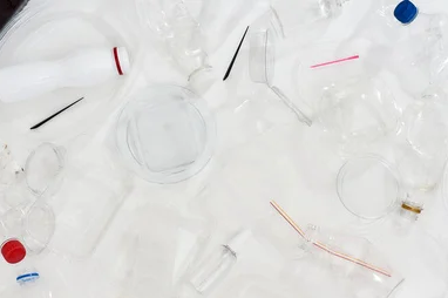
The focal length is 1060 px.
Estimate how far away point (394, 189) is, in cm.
144.8
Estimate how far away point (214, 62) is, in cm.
143.6
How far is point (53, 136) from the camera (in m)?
1.436
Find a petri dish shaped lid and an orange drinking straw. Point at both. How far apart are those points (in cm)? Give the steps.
Petri dish shaped lid: pixel (54, 46), depth ~ 143.5 cm
Orange drinking straw: pixel (325, 246), depth ~ 144.2 cm
Gap in the image plane ~ 45.8 cm
Depth gap = 144.2 - 143.5 = 0.7 cm
Straight-line distance = sqrt(gap in the image plane**2 + depth gap**2) = sqrt(45.8**2 + 0.7**2) = 45.8 cm
